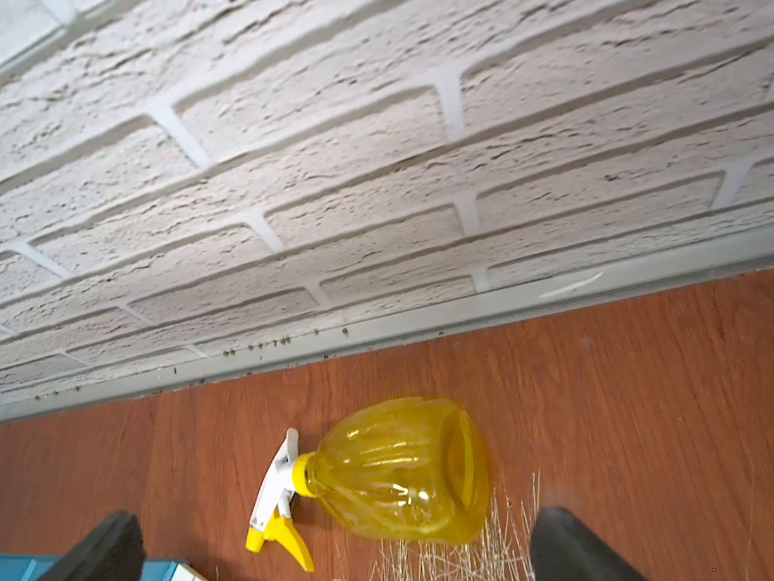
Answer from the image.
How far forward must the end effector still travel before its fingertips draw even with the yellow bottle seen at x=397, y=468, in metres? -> 0.140 m
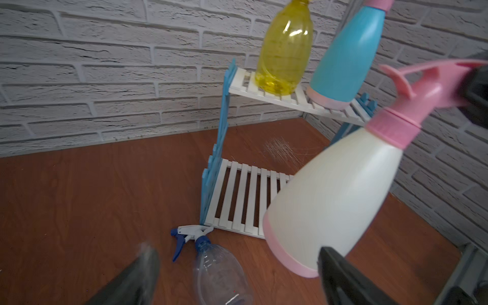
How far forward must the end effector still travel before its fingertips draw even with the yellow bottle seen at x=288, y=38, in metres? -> 0.230 m
